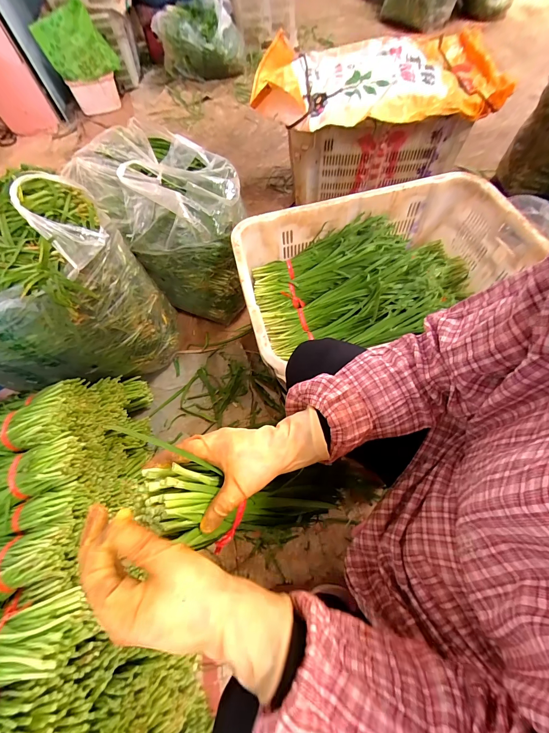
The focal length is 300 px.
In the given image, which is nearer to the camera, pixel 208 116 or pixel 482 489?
pixel 482 489

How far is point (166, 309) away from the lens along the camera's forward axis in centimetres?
90.2

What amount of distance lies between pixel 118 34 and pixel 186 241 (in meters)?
1.810

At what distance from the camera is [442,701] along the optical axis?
218 mm

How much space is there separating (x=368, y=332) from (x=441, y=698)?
1.856 feet

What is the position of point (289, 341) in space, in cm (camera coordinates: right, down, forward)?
(3.7, -6.3, 74.4)

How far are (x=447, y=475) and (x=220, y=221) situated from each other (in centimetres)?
76.5

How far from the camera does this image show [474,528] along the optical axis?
0.833ft

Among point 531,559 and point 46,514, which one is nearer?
point 531,559

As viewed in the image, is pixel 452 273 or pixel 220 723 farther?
pixel 452 273

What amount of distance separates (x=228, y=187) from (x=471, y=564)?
2.955 ft

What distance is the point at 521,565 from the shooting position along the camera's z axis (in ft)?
0.729

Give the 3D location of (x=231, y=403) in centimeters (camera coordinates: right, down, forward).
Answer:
(-13.1, 11.4, 90.0)

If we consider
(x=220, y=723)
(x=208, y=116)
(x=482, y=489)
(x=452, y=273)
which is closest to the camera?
(x=482, y=489)

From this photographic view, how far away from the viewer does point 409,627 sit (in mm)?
326

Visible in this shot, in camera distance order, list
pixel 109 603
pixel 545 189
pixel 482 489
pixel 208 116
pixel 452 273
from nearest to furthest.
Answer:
pixel 109 603
pixel 482 489
pixel 452 273
pixel 545 189
pixel 208 116

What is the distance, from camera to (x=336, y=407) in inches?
13.50

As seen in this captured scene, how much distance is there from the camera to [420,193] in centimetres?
78.3

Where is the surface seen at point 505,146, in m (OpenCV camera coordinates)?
(0.992, -0.941, 1.267)

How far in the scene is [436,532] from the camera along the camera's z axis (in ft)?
1.061

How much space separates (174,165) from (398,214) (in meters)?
0.638

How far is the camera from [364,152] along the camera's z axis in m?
1.005

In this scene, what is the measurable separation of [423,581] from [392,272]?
1.944 feet
